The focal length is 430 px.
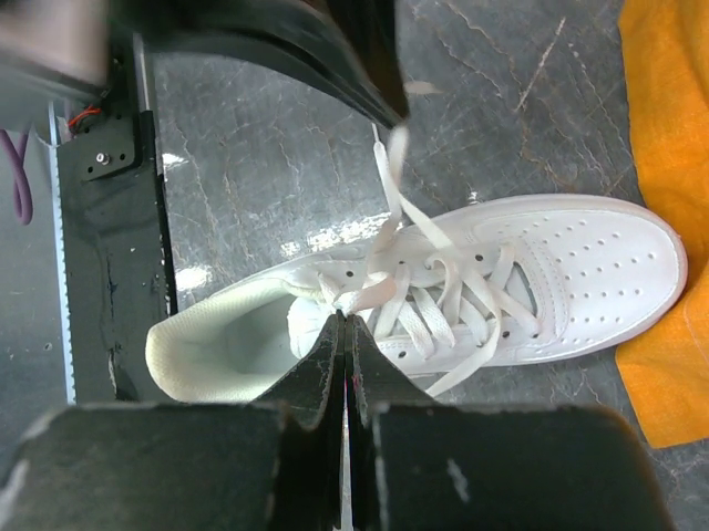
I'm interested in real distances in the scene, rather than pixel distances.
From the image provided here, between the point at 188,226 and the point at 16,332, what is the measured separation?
0.228m

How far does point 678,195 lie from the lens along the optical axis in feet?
0.750

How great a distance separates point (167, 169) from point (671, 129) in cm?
36.8

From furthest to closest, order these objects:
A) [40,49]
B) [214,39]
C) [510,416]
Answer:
[214,39] → [40,49] → [510,416]

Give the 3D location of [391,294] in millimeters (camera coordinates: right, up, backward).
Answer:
(18, -13, -201)

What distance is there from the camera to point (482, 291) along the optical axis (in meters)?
0.205

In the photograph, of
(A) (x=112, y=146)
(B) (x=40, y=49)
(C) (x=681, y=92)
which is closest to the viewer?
(B) (x=40, y=49)

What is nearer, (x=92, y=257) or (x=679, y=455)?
(x=679, y=455)

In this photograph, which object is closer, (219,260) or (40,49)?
(40,49)

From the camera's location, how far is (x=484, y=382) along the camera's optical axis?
27.6cm

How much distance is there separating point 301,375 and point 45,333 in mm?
428

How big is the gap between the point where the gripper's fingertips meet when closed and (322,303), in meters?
0.054

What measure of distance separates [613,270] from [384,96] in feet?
0.448

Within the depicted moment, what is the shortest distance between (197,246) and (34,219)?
0.670ft

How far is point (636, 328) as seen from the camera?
21.2cm

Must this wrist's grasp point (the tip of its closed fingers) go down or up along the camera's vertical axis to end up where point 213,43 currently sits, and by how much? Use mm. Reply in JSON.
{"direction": "up", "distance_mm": 92}

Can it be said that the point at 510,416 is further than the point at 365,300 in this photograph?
No

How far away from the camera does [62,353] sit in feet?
1.319

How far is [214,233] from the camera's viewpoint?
1.176 ft

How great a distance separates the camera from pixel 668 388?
238mm

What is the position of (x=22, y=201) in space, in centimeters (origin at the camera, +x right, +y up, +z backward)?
(-33.8, 6.6, -43.9)

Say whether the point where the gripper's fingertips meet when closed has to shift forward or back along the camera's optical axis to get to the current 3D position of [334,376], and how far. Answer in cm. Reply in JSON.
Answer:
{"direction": "back", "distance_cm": 5.6}

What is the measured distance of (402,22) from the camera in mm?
317

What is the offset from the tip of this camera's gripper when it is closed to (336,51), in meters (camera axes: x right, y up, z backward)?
(-0.004, 0.098, -0.006)

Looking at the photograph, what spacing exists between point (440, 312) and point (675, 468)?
0.171 metres

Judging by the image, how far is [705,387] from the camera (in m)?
0.224

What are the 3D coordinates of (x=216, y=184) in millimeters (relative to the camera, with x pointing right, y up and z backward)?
(-114, 69, -362)
